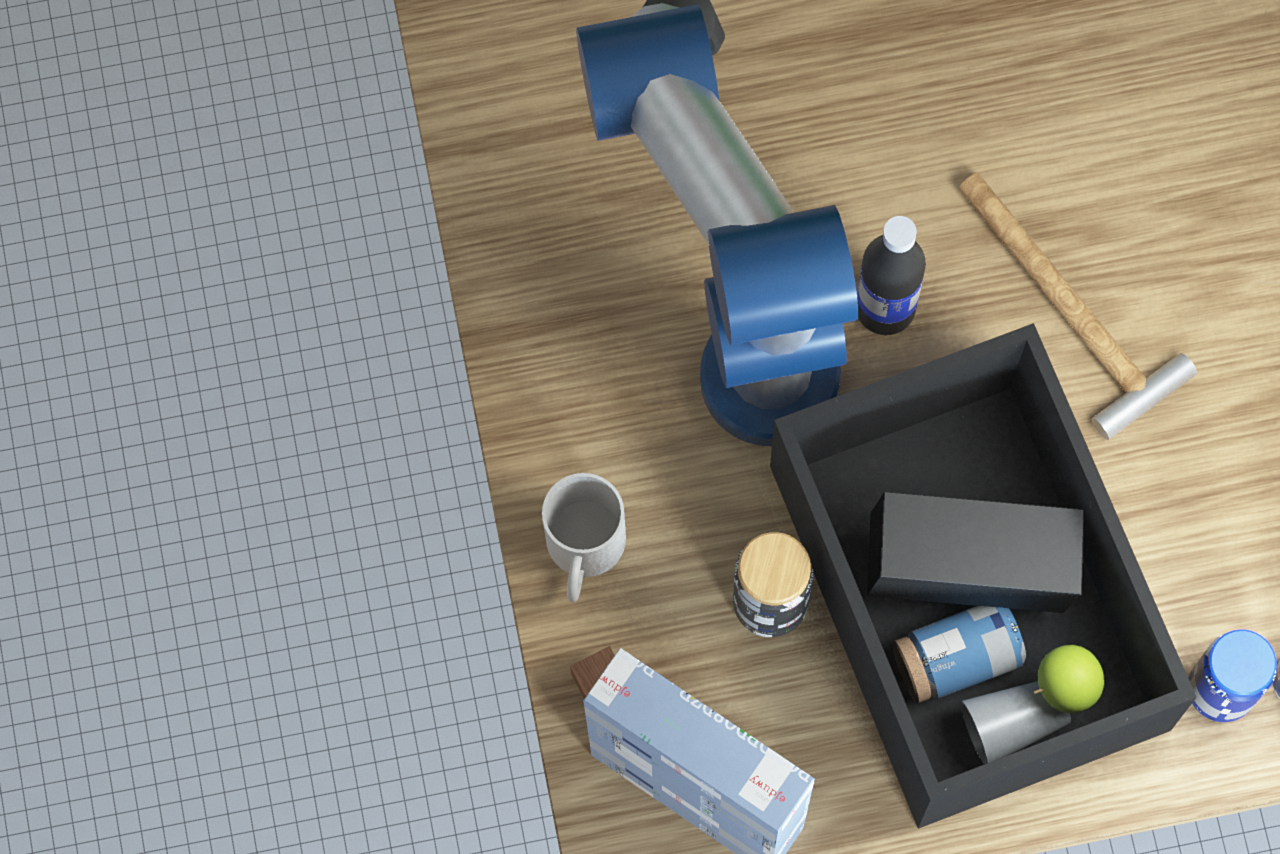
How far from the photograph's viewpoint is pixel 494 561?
421.1cm

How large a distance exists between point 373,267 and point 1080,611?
4.325 feet

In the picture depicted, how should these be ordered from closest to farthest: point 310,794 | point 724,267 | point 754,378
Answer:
point 724,267
point 754,378
point 310,794

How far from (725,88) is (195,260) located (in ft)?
3.570

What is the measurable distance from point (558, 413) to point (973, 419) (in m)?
0.405

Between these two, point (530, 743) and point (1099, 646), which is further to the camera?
point (530, 743)

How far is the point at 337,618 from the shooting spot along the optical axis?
4195 millimetres

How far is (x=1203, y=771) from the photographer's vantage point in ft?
10.705

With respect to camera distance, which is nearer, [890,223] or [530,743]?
[890,223]

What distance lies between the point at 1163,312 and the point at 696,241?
0.465 meters

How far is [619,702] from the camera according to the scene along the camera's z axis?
300.1 cm

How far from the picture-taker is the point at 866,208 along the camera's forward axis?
3.416 m

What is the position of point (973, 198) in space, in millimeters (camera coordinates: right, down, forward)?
(329, -226, 3395)

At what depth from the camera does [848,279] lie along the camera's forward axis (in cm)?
296.8

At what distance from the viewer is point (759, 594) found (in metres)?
3.162

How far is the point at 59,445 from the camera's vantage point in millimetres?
4257

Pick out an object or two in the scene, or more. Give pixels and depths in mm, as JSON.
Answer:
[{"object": "jar", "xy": [959, 652], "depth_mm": 3224}, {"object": "hammer", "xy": [1081, 319], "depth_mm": 3356}]

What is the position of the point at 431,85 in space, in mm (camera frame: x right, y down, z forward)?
(-210, -343, 3455)
